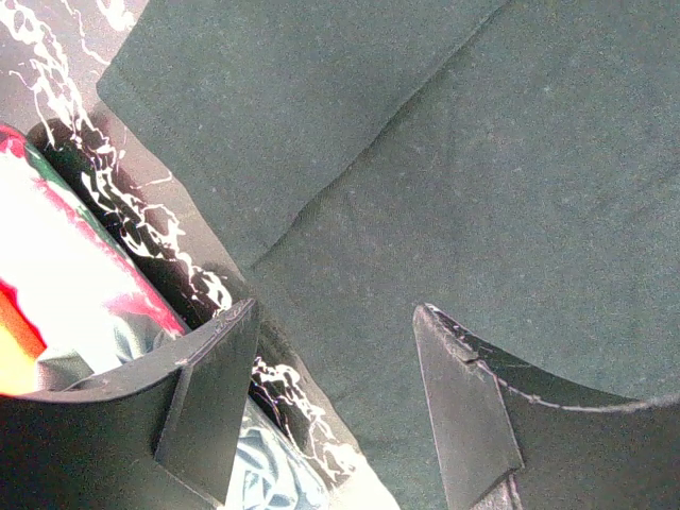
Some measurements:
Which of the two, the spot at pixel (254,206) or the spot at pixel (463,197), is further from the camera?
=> the spot at pixel (254,206)
